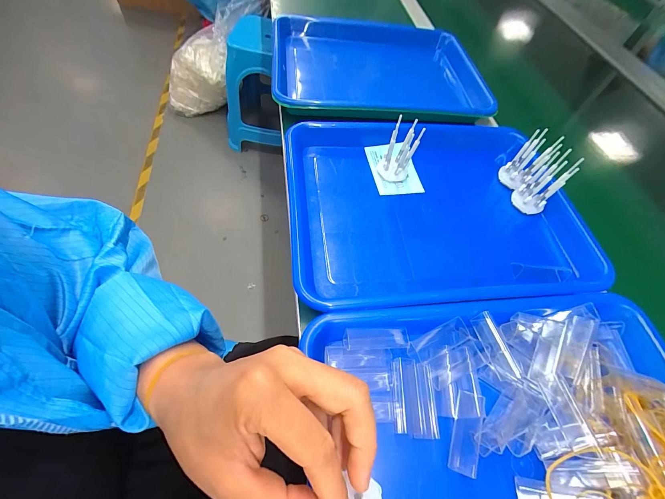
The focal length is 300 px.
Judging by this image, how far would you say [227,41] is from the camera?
1250 mm

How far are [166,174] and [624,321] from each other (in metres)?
1.684

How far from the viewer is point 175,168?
150.8 centimetres

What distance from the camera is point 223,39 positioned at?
51.64 inches

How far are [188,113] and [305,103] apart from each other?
1.544 meters

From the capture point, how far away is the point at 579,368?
0.840ft

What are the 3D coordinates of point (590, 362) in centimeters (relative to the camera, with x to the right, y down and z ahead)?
(22.2, 9.7, 25.7)

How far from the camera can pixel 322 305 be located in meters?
0.254

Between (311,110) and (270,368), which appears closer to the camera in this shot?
(270,368)

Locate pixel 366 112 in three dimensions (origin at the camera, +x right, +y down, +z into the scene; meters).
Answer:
(0.048, -0.191, 0.418)

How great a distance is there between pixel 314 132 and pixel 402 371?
0.958ft

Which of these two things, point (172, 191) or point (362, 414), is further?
point (172, 191)

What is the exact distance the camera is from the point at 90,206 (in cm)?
28.9

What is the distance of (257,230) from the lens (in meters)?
1.291

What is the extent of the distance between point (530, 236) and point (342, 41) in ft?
1.536

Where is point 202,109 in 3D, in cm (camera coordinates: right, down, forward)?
(-69.4, -75.0, 159.6)

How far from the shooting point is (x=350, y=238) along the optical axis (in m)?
0.324

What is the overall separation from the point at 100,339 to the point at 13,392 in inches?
1.86

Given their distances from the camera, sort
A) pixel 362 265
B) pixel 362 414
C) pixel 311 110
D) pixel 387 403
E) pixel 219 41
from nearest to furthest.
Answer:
pixel 362 414
pixel 387 403
pixel 362 265
pixel 311 110
pixel 219 41

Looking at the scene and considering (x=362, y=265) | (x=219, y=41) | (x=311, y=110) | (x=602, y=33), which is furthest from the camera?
(x=219, y=41)

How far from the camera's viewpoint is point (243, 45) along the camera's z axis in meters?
1.203

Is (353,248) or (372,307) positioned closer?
(372,307)

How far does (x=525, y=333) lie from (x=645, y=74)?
151.5 centimetres
